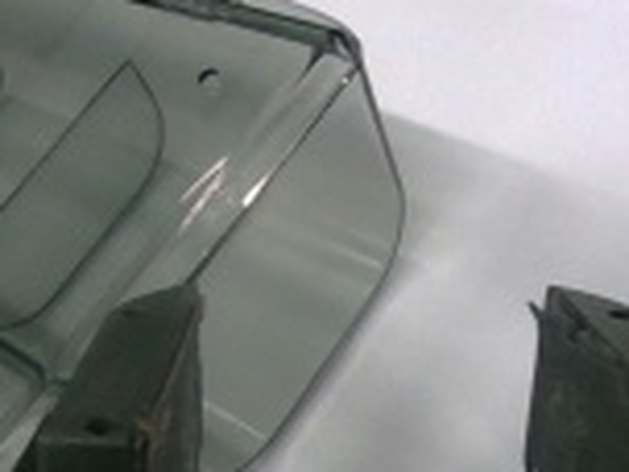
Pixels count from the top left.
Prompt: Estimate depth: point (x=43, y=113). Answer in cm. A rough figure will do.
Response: 22

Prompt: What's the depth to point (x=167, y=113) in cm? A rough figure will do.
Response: 18

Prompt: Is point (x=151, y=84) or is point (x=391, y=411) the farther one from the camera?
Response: point (x=151, y=84)

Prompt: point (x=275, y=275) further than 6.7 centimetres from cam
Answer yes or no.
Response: yes

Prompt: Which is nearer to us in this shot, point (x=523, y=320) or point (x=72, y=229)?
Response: point (x=523, y=320)

